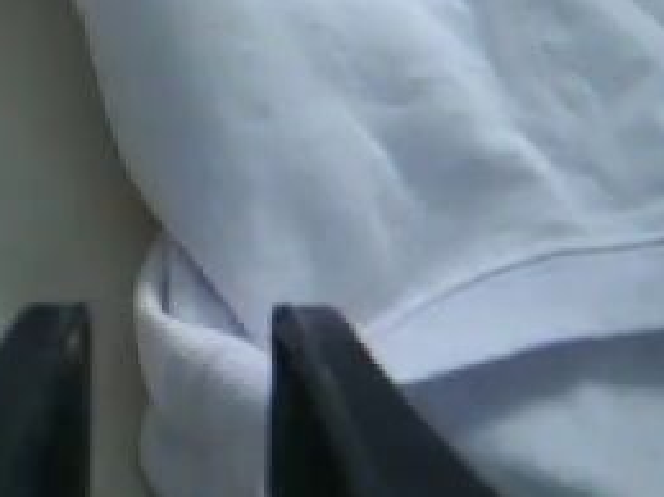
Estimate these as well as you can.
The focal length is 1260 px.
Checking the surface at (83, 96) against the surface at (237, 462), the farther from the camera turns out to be the surface at (83, 96).
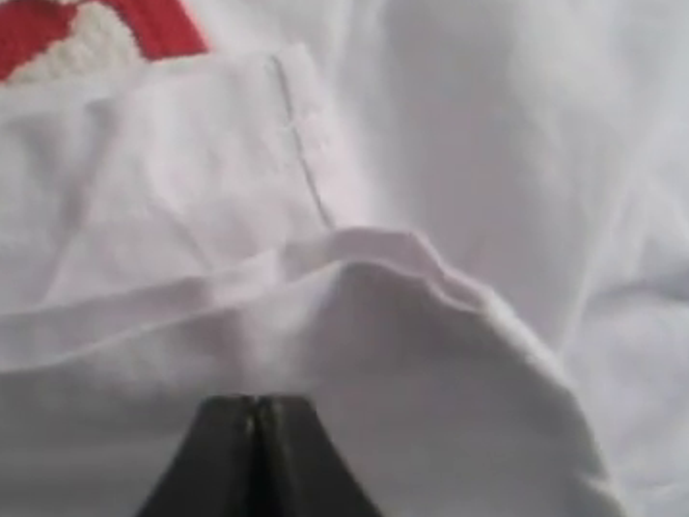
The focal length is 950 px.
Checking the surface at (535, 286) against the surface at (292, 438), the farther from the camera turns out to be the surface at (535, 286).
